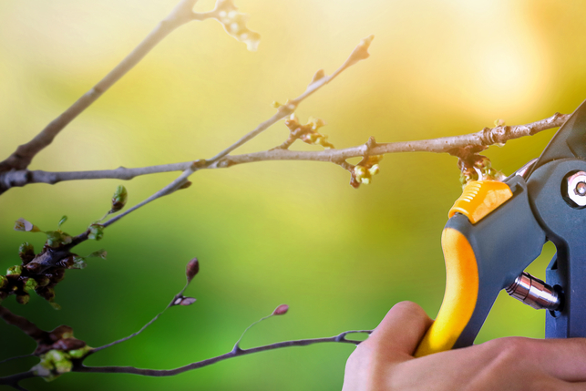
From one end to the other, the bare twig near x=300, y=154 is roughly 0.271 metres.
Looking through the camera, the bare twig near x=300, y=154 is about 0.274 metres away.
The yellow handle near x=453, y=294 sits 0.211 metres from the camera.
